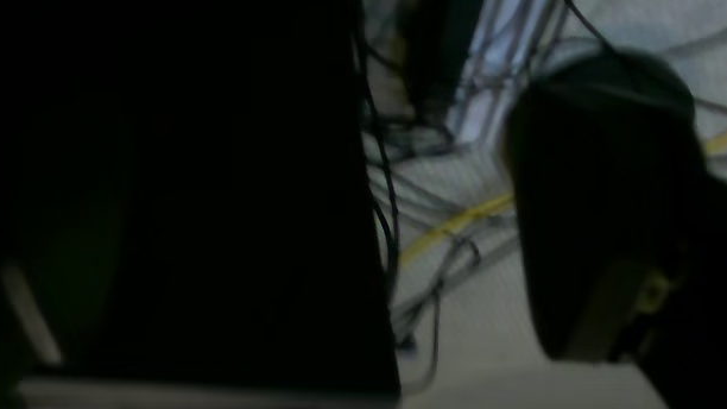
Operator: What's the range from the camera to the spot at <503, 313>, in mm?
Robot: 1071 mm.
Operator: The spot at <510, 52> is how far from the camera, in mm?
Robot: 687 mm.
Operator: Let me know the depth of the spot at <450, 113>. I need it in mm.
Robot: 720 mm.
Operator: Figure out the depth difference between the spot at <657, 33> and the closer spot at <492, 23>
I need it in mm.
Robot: 103 mm.
